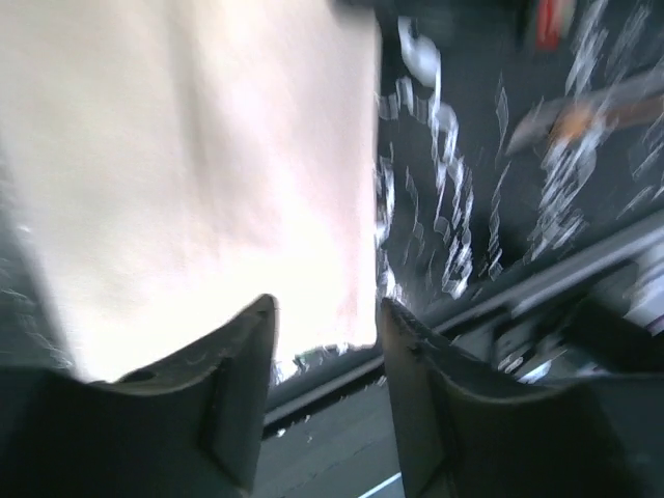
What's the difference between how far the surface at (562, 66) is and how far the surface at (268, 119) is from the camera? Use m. 0.075 m
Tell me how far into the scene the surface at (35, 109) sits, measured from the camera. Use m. 0.152 m
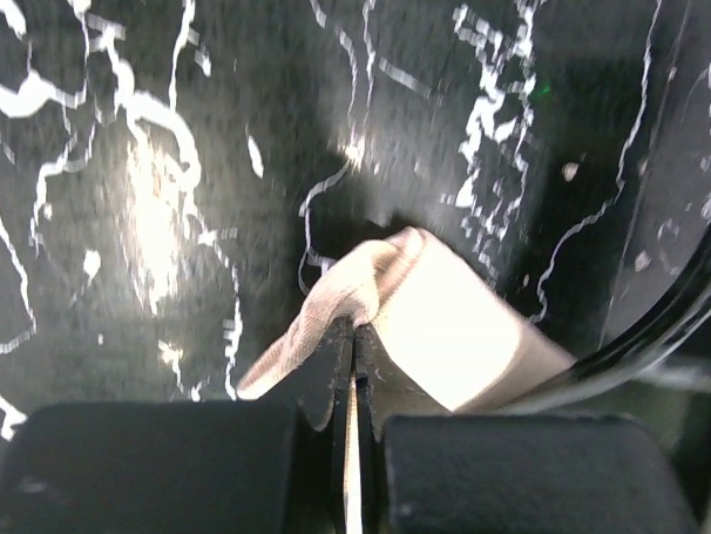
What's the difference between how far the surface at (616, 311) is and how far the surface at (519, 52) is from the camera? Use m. 0.037 m
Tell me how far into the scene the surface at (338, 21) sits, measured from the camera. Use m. 0.127 m
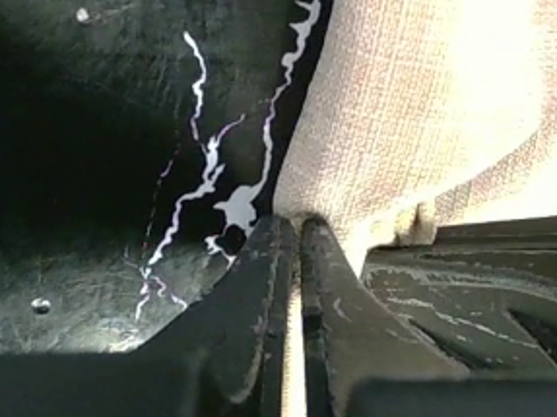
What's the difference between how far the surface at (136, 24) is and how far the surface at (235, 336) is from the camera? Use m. 0.025 m
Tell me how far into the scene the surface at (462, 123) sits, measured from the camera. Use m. 0.140 m
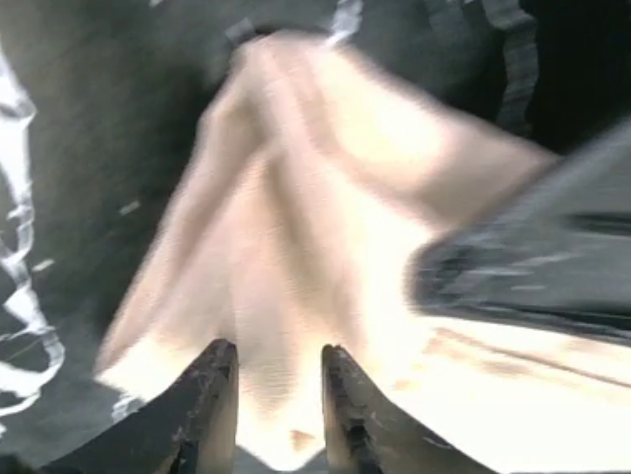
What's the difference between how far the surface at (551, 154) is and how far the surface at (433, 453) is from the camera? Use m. 0.101 m
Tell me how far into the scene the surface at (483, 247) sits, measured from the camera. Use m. 0.138 m
